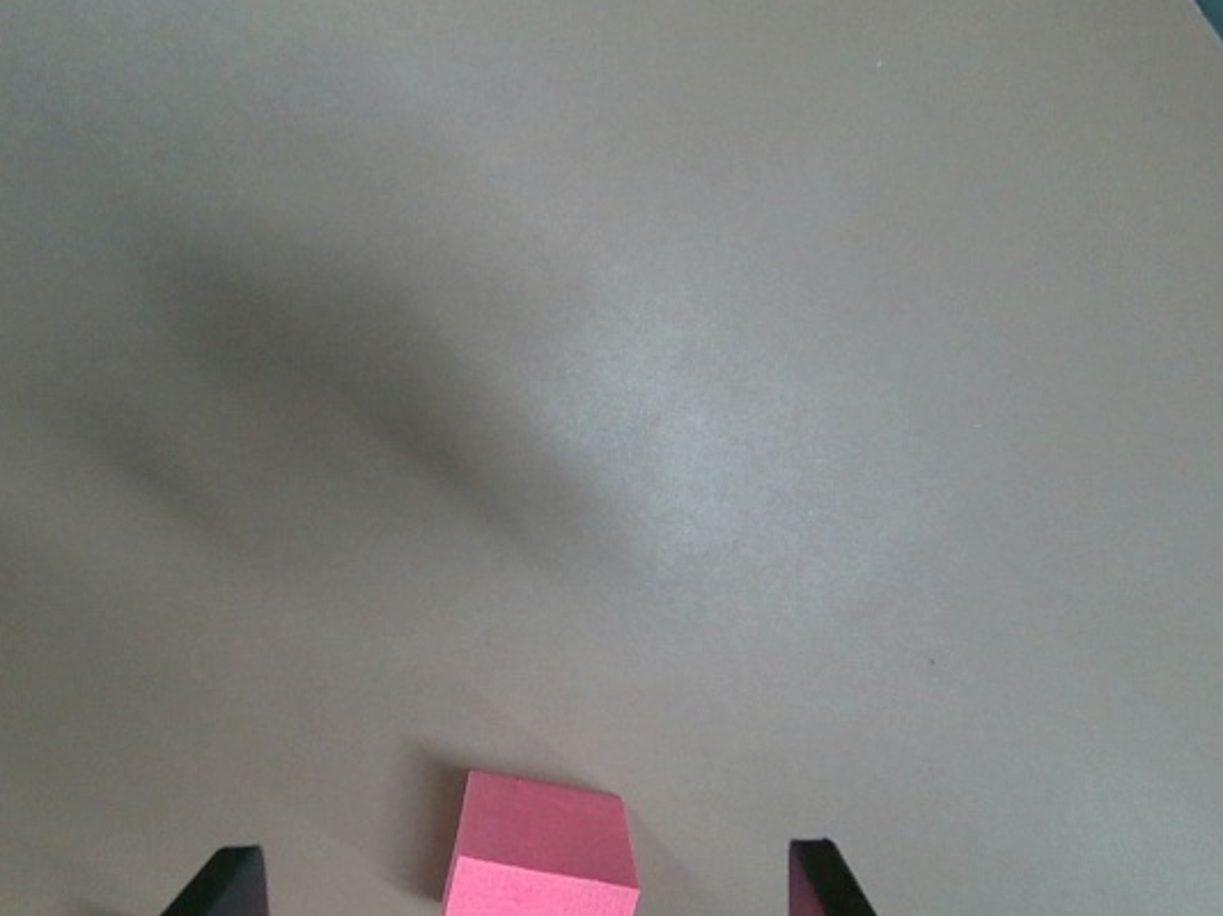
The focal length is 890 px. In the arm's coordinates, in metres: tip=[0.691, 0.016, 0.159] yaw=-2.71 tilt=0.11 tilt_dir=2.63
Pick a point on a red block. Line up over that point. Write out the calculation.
Red block: pixel (544, 880)
Going straight down, the gripper lands at: (524, 603)
Offset right in the picture: about 0.005 m
Offset up in the picture: about -0.076 m
Picture right, in the arm's axes = (cos(yaw), sin(yaw)) = (cos(-2.71), sin(-2.71)) = (-0.908, -0.418)
Picture up, in the arm's axes = (-sin(yaw), cos(yaw)) = (0.418, -0.908)
Move = offset right * picture right + offset up * picture up = 0.005 * (-0.908, -0.418) + (-0.076) * (0.418, -0.908) = (-0.036, 0.067) m
Target = tip + move = (0.691, 0.016) + (-0.036, 0.067) = (0.655, 0.083) m
Length of the move = sqrt((-0.036)^2 + 0.067^2) = 0.076 m
Lined up before moving (within 0.02 m)? 0.076 >= 0.02, so no
